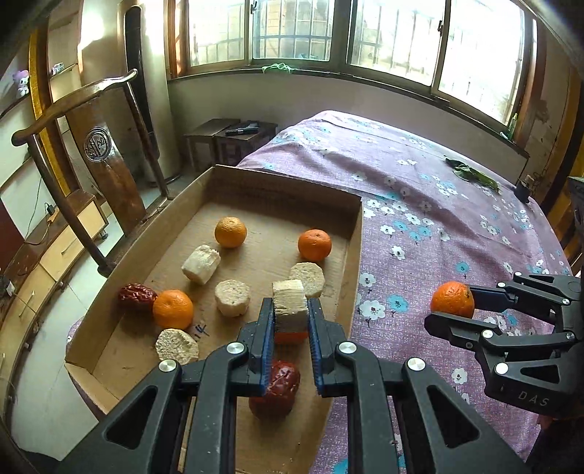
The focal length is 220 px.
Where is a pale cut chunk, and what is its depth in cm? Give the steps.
Pixel: (289, 304)
Endpoints: (288, 280), (292, 332)
Size in the image = √((292 − 288)² + (332 − 280)²) = 52 px
Physical size ≈ 2.8 cm
Distance = focal length × physical size ÷ size in the image = 220 × 2.8 ÷ 52 = 11.8 cm
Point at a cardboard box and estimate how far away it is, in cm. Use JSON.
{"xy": [356, 255], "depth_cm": 20.7}
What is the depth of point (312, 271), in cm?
18.5
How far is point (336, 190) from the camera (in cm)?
25.9
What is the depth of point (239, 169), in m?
0.274
